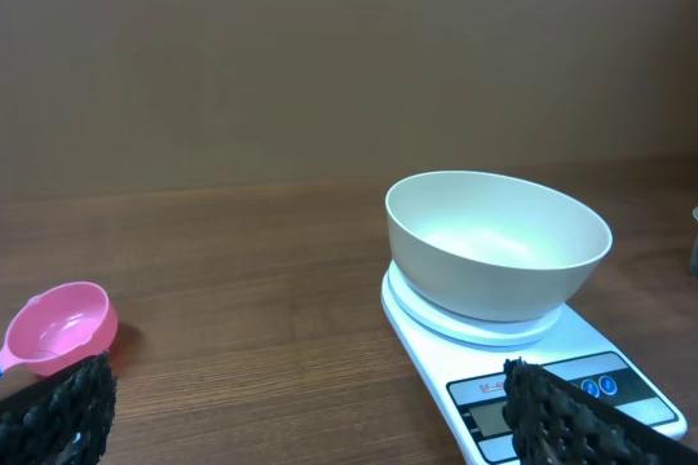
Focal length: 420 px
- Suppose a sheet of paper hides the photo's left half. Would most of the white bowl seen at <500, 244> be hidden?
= no
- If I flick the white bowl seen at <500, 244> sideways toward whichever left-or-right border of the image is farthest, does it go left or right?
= left
